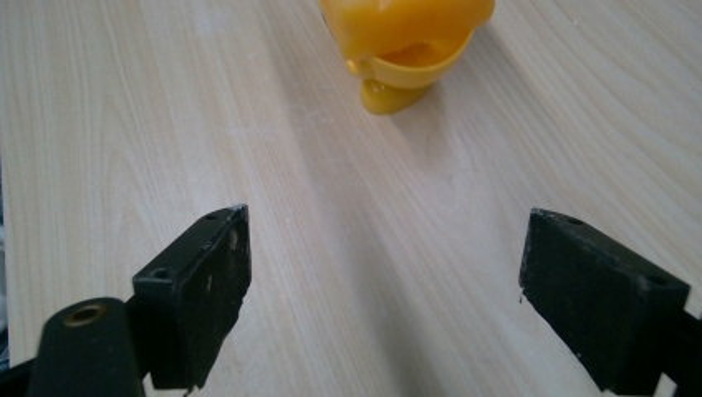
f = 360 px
Looking at this photo, is the spot at (313,263) farther from the camera than the spot at (452,27)? Return a boolean. Answer: True
For this photo, is the spot at (633,354) or the spot at (138,22) closer to the camera? Answer in a sentence. Answer: Between the spot at (633,354) and the spot at (138,22), the lens is nearest to the spot at (633,354).
Find the distance between the spot at (313,263) and the spot at (452,27). Answer in a sentence. Answer: The spot at (313,263) and the spot at (452,27) are 5.0 in apart.
Does the spot at (138,323) or the spot at (514,268) sit farther from the camera? Answer in a sentence. Answer: Comparing the spot at (514,268) and the spot at (138,323), the more distant object is the spot at (514,268).
Camera-to-spot at (603,23) range? Answer in a sentence. Answer: The distance between the lens and the spot at (603,23) is 8.9 in.
